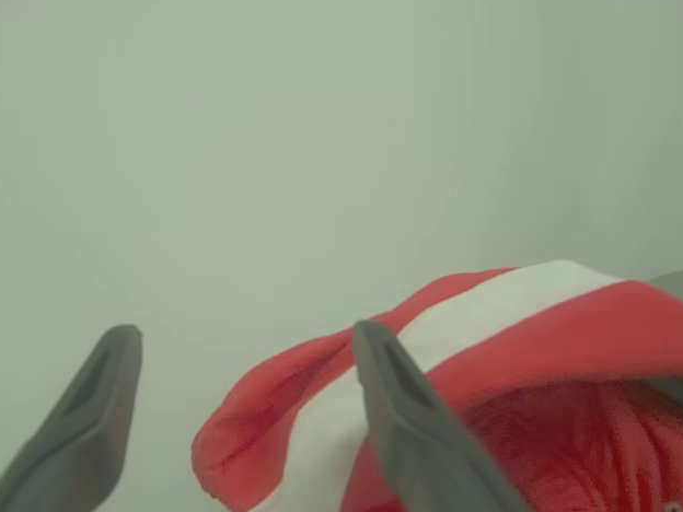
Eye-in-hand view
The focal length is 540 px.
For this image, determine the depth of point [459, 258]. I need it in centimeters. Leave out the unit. 97.4
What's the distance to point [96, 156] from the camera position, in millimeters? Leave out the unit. 509
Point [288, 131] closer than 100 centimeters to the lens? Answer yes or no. yes
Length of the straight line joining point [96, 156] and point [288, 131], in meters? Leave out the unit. 0.241
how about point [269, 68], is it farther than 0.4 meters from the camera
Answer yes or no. yes
